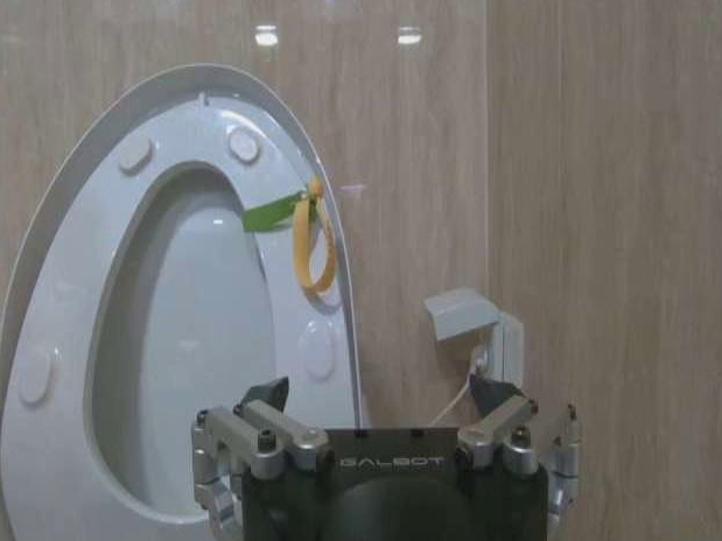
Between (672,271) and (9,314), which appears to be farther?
(9,314)

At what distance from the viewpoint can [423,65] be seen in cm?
69.7

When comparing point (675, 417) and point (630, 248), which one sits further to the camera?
point (630, 248)

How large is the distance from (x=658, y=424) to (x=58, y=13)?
1.025 meters

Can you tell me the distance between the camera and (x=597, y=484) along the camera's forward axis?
44.2 centimetres

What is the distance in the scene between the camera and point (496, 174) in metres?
0.692

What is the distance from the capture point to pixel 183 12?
0.698 metres

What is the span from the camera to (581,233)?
1.545 feet

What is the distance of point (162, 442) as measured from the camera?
17.62 inches

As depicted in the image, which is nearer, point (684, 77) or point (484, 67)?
point (684, 77)

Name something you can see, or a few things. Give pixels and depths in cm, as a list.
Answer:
- lid [60,303]: 40.5 cm

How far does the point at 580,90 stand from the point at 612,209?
0.443ft

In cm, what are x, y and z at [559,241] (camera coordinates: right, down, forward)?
(27.8, -3.0, 51.9)

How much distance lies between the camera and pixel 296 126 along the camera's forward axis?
459 mm

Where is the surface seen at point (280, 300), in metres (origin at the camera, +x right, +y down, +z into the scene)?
(-0.085, 0.023, 0.395)

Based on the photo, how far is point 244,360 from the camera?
463 mm

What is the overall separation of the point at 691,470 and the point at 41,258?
0.694 meters

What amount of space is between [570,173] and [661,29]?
161mm
